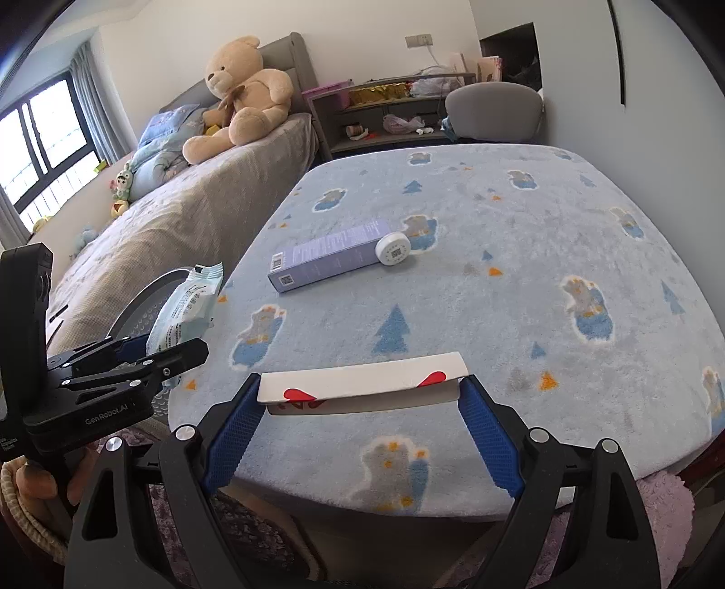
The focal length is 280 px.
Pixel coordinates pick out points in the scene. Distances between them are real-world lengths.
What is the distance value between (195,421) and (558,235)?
47.0 cm

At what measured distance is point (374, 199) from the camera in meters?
0.44

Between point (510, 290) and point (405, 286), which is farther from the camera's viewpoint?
point (405, 286)

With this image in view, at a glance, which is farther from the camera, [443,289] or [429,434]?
[443,289]

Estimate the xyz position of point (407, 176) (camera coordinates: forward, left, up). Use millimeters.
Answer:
(478, -82, 237)

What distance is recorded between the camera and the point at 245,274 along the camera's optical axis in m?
0.38

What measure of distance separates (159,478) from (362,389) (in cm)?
7.9

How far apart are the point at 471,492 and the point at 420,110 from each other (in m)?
1.69

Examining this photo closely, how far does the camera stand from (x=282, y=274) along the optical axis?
0.31 m

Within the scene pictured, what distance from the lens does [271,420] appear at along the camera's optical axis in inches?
8.45

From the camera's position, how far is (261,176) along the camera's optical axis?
103.9 centimetres

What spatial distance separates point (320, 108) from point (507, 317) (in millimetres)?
1409

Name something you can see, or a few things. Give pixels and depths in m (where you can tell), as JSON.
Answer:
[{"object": "packet", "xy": [188, 308], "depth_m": 0.162}, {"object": "round white lid", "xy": [393, 249], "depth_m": 0.294}, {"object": "purple rug", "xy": [656, 503]}, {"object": "large teddy bear", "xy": [245, 95], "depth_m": 1.210}, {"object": "bed", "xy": [181, 226], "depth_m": 0.680}, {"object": "purple carton", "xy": [328, 256], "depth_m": 0.303}]

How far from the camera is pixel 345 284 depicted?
31.0 centimetres

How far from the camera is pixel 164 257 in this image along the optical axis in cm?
62.4

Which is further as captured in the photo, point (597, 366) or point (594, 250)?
point (594, 250)

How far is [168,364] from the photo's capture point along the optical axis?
13.5cm

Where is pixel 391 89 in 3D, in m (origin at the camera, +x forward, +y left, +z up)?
(1.357, -0.176, 1.336)
